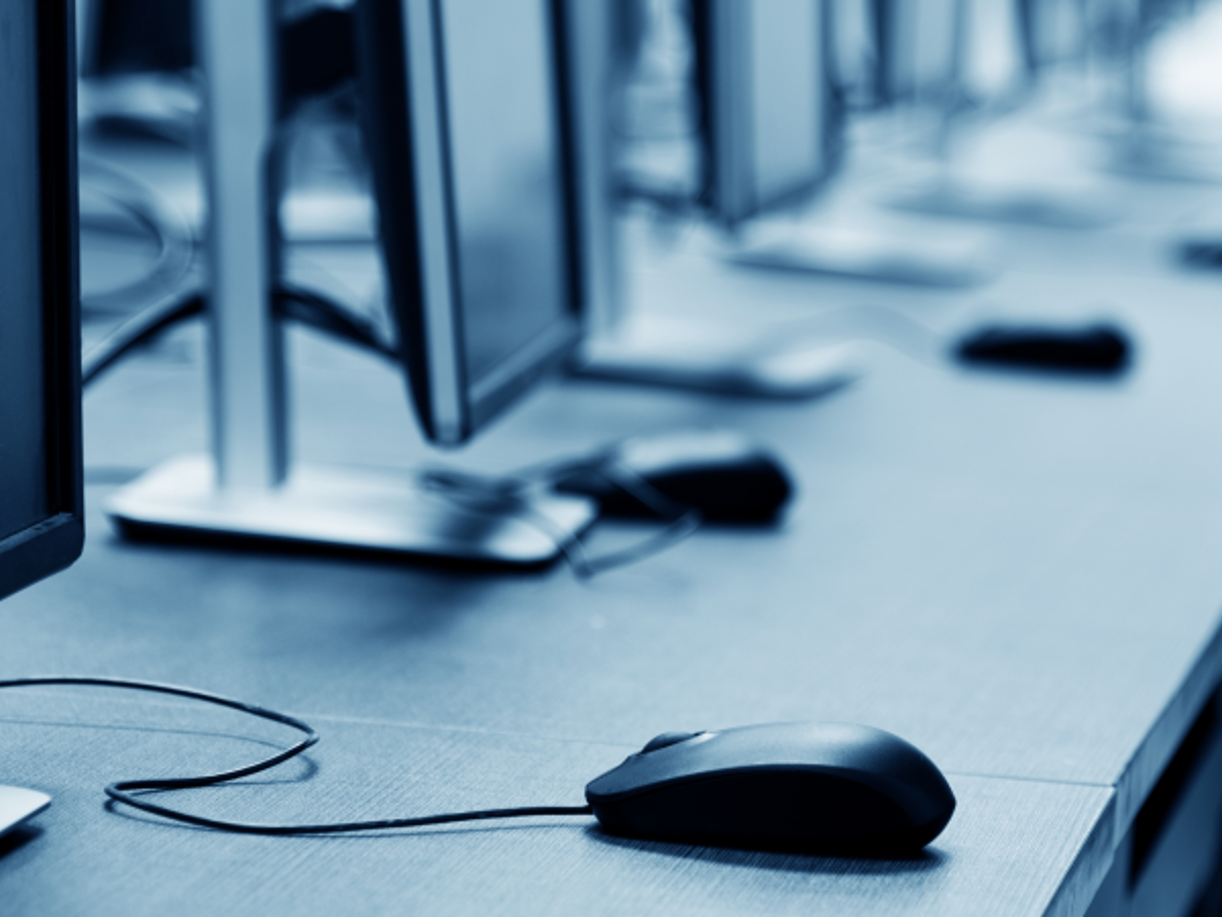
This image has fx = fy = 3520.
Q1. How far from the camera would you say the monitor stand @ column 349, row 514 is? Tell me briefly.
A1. 140 centimeters.

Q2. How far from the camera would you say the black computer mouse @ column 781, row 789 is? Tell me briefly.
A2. 106 centimeters.

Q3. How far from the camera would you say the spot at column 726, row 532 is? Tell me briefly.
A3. 145 centimeters.

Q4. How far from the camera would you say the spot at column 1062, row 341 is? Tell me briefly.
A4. 186 centimeters.

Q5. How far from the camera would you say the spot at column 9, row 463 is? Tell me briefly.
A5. 108 centimeters.

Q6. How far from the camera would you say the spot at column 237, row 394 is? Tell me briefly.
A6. 141 centimeters.

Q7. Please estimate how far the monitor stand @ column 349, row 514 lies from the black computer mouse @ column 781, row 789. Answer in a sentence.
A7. The distance is about 39 centimeters.

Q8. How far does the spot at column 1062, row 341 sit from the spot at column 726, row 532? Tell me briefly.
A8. ~45 centimeters

